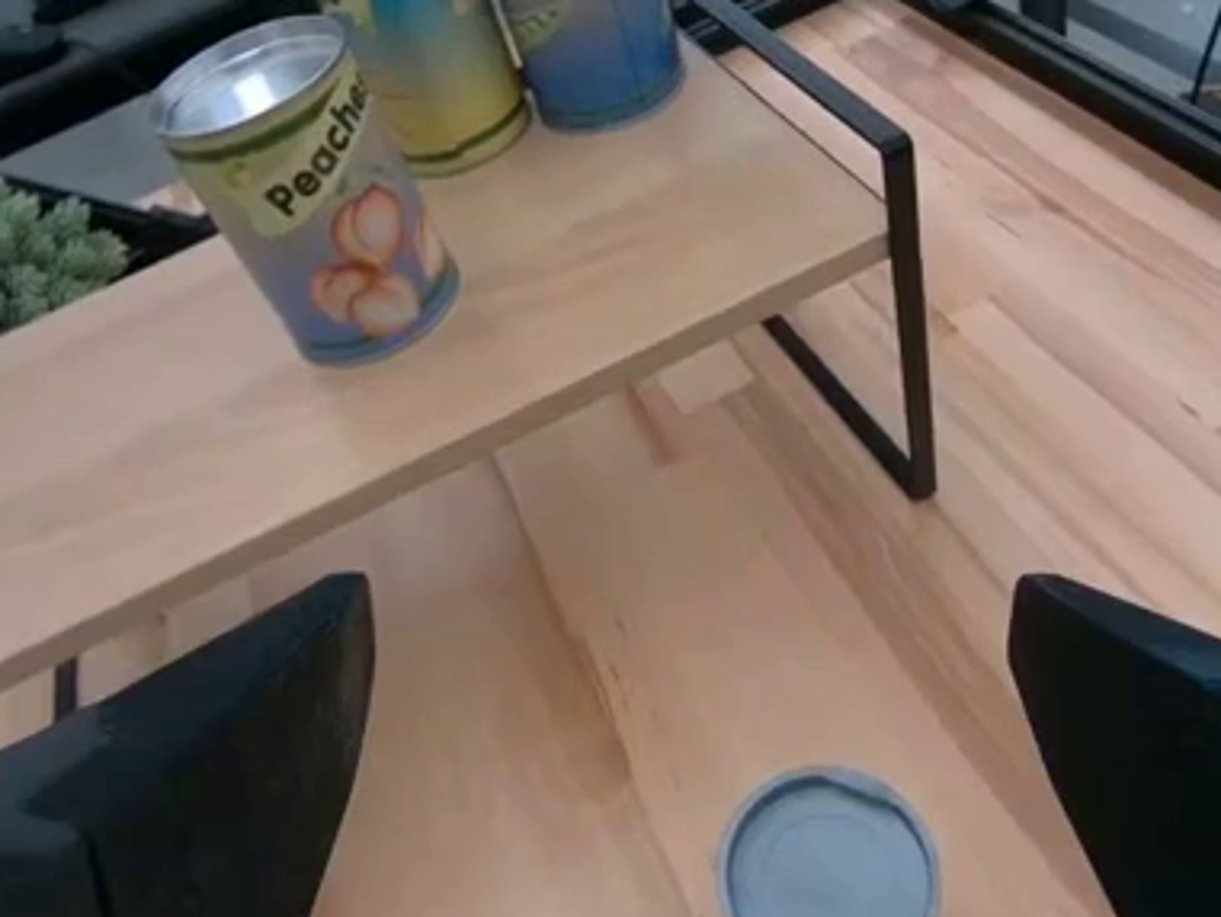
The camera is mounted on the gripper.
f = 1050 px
[request] If someone pokes the left side of the silver-topped can seen at (267,110) from the camera's perspective, does it slide farther or closer with respect to the blue-grey-topped can seen at (828,857)?
[reply] closer
[request] Which way would a fan aimed from the silver-topped can seen at (267,110) at the blue-grey-topped can seen at (828,857) push the air, right or left as seen by the camera?
[reply] right
